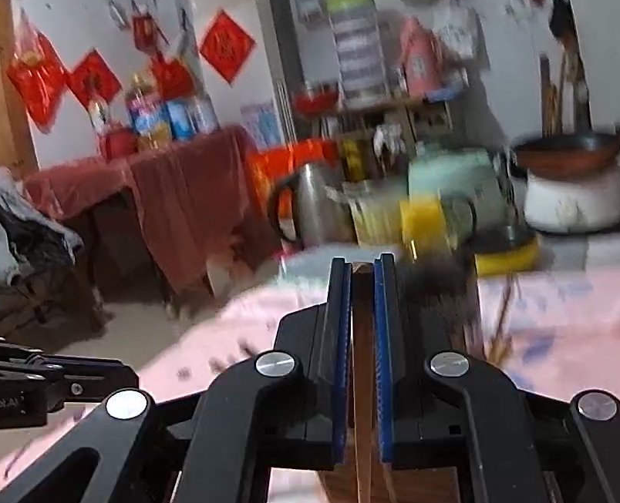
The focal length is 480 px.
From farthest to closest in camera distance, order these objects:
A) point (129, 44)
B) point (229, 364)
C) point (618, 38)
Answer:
point (129, 44) > point (618, 38) > point (229, 364)

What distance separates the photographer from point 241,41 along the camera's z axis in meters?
2.475

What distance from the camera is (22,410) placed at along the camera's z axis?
5.32 inches

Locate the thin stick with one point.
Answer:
[364,475]

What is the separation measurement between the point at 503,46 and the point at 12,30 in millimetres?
2715

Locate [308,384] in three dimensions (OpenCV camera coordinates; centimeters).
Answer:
(-0.1, 2.5, 8.6)

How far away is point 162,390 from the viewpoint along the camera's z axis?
0.654 metres

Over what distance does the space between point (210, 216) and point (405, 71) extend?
115.5cm

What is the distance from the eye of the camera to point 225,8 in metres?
2.435

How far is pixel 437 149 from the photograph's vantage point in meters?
1.020

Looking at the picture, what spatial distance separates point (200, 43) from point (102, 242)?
1.313 m

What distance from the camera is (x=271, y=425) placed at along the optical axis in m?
0.078

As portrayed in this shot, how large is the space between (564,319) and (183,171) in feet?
5.686

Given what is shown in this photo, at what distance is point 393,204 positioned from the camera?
3.481ft

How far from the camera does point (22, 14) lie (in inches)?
82.52

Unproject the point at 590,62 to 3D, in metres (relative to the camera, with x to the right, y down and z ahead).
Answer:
(1.314, -0.839, 1.809)

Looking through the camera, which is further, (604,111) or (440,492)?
(604,111)

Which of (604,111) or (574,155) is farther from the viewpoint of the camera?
(604,111)
